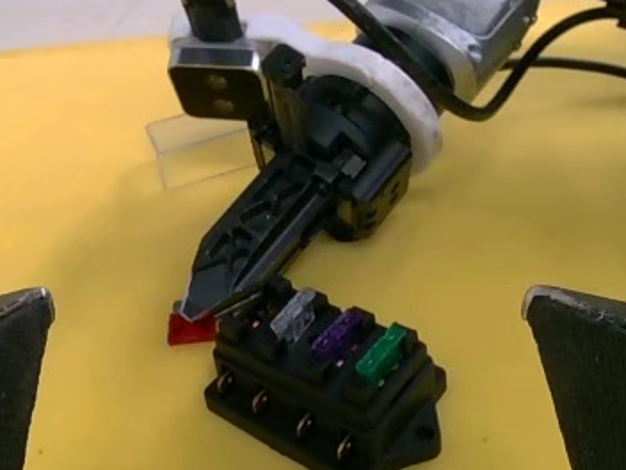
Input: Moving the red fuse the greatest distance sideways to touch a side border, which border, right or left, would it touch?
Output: right
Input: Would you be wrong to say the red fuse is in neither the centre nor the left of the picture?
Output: yes
